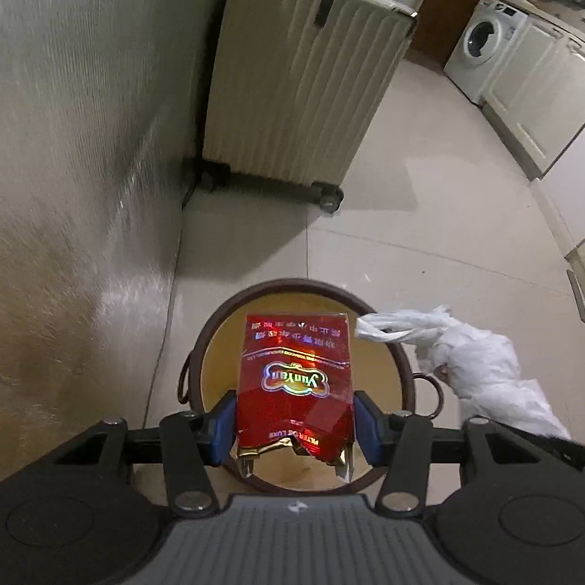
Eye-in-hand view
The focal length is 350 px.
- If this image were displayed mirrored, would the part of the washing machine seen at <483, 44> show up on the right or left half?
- Left
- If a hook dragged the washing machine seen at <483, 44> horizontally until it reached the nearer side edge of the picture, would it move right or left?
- Right
